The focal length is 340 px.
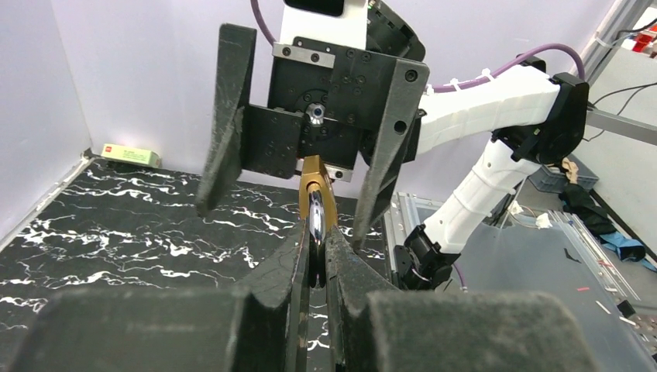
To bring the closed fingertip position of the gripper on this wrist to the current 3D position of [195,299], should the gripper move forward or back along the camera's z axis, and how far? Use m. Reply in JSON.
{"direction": "back", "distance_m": 0.116}

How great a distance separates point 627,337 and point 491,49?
63.6cm

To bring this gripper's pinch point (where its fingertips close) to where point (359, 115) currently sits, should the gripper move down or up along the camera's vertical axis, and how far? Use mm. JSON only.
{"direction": "up", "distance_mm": 68}

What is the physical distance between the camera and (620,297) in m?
0.74

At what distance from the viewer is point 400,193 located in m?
0.89

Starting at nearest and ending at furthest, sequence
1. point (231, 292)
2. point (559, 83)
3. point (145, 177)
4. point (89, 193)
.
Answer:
point (231, 292) → point (559, 83) → point (89, 193) → point (145, 177)

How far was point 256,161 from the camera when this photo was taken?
25.0cm

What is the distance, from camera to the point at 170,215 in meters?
0.71

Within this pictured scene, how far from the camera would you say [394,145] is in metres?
0.20

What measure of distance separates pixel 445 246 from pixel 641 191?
248.9 centimetres

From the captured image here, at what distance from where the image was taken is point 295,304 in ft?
0.21

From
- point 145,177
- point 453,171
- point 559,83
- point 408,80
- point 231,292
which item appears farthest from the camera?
point 453,171

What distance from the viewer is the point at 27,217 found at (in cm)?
64.4

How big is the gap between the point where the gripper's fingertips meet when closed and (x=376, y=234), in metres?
0.64

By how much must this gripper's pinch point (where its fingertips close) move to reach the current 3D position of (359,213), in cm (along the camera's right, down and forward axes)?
(2.3, -0.4, 3.5)

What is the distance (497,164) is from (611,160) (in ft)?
8.80

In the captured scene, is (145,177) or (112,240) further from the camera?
(145,177)

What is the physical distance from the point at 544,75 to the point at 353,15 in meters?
0.30

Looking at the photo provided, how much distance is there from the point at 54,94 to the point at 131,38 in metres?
0.21

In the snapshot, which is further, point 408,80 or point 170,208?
point 170,208

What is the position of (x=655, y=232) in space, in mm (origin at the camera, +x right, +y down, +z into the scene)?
(2077, 272, 2063)

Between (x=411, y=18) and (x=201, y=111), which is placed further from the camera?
(x=201, y=111)

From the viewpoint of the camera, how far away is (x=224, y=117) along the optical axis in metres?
0.20

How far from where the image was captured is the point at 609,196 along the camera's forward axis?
2381mm

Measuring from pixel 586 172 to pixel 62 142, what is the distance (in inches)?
122.89

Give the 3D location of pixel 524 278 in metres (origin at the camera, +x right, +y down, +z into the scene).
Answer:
(0.450, 0.199, 0.740)

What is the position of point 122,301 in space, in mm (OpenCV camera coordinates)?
(-20, 11, 33)
